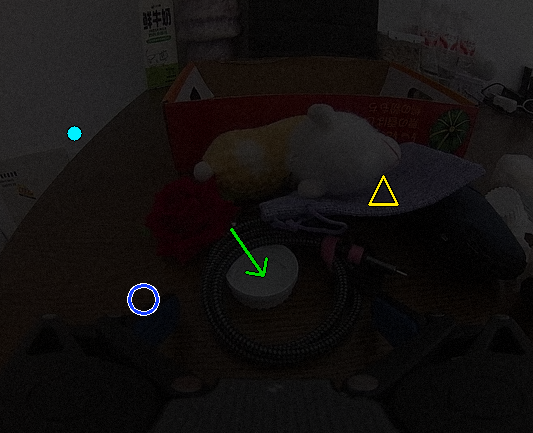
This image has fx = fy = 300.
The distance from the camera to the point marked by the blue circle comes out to 17.0 cm.
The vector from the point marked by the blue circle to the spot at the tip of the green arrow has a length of 7.6 cm.
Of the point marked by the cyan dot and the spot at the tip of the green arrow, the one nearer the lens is the spot at the tip of the green arrow.
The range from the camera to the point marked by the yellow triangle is 16.8 cm.
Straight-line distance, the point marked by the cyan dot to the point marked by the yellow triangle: 86.9 cm.
